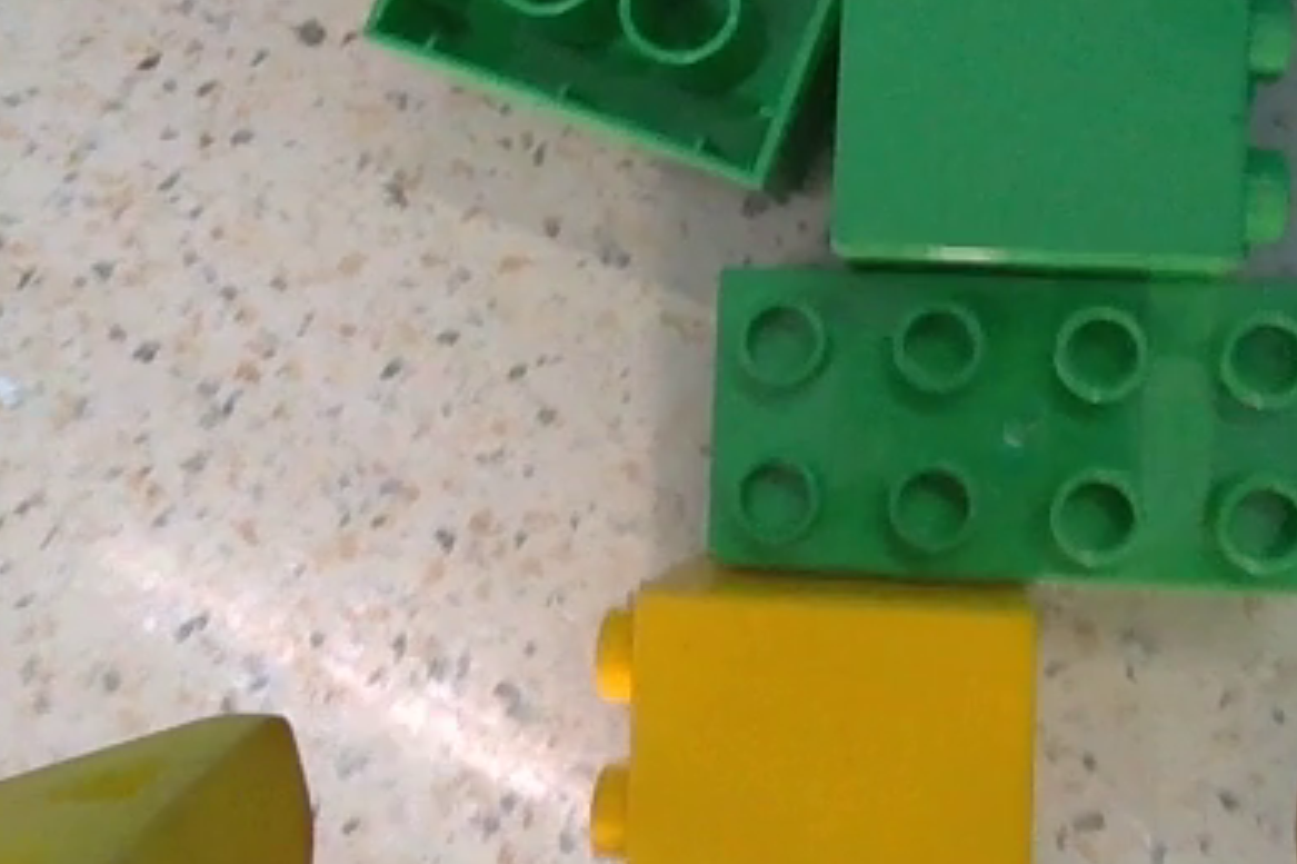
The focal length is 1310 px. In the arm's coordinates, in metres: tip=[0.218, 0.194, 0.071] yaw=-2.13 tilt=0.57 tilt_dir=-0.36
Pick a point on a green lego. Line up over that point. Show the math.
Green lego: pixel (915, 425)
Spot straight below the gripper: (841, 698)
Offset right in the image ≈ 0.007 m
Offset up in the image ≈ 0.025 m
Image right, in the arm's axes = (cos(yaw), sin(yaw)) = (cos(-2.13), sin(-2.13)) = (-0.531, -0.848)
Image up, in the arm's axes = (-sin(yaw), cos(yaw)) = (0.848, -0.531)
Move = offset right * image right + offset up * image up = 0.007 * (-0.531, -0.848) + 0.025 * (0.848, -0.531) = (0.017, -0.019) m
New position = tip + move = (0.218, 0.194) + (0.017, -0.019) = (0.235, 0.175) m
Distance to move = sqrt(0.017^2 + (-0.019)^2) = 0.025 m
Lined up already (within 0.02 m)? 0.025 >= 0.02, so no
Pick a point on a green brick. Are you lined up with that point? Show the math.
Green brick: pixel (1048, 85)
Spot straight below the gripper: (841, 698)
Offset right in the image ≈ 0.021 m
Offset up in the image ≈ 0.057 m
Image right, in the arm's axes = (cos(yaw), sin(yaw)) = (cos(-2.13), sin(-2.13)) = (-0.531, -0.848)
Image up, in the arm's axes = (-sin(yaw), cos(yaw)) = (0.848, -0.531)
Move = offset right * image right + offset up * image up = 0.021 * (-0.531, -0.848) + 0.057 * (0.848, -0.531) = (0.037, -0.048) m
New position = tip + move = (0.218, 0.194) + (0.037, -0.048) = (0.255, 0.146) m
Distance to move = sqrt(0.037^2 + (-0.048)^2) = 0.061 m
Lined up (within 0.02 m)? 0.061 >= 0.02, so no
